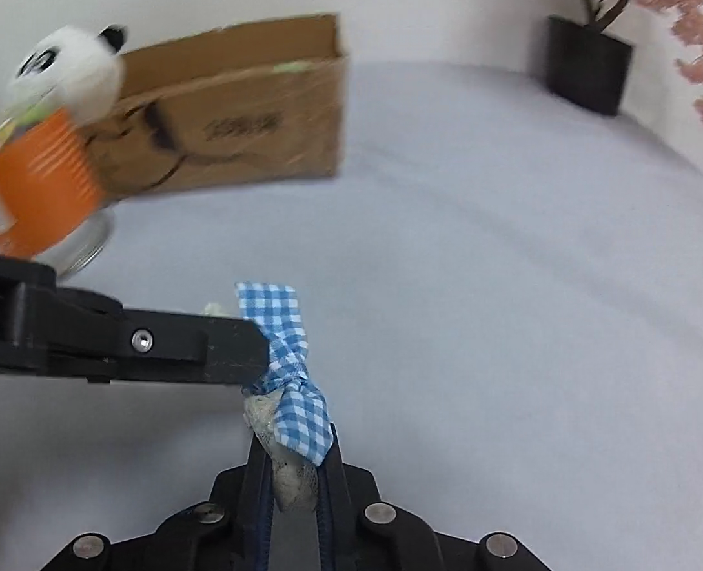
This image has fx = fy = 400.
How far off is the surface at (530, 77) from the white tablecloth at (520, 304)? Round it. 45cm
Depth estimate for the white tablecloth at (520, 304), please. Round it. 18cm
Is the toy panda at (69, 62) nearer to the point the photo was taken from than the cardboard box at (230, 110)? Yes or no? no
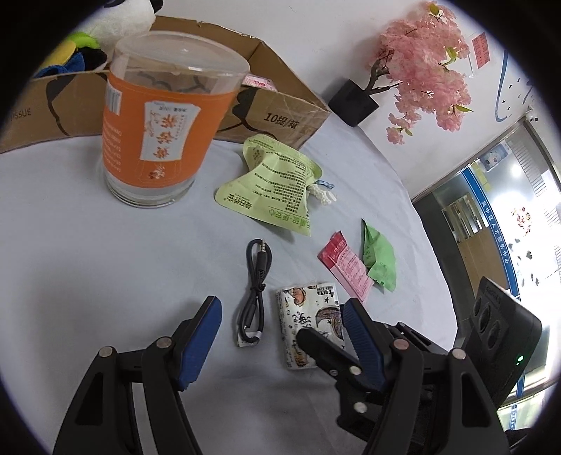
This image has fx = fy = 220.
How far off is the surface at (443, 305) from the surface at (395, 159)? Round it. 105cm
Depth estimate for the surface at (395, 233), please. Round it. 37cm
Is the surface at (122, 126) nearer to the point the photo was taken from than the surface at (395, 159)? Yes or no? yes
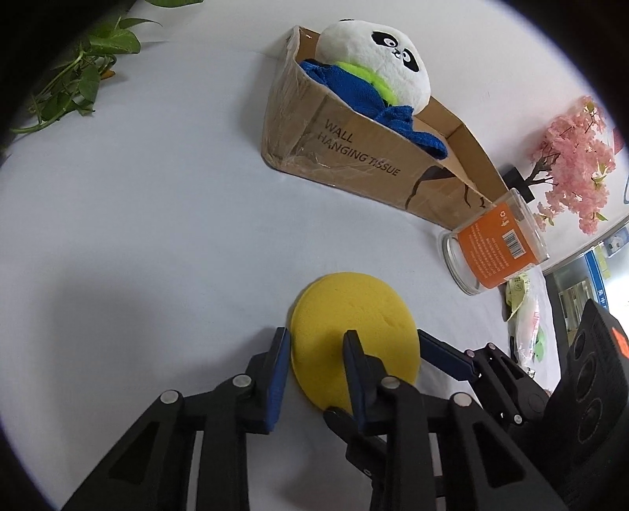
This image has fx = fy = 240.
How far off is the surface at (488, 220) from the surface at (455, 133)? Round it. 44cm
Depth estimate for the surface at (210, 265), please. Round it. 13cm
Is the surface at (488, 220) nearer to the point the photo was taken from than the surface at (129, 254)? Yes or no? no
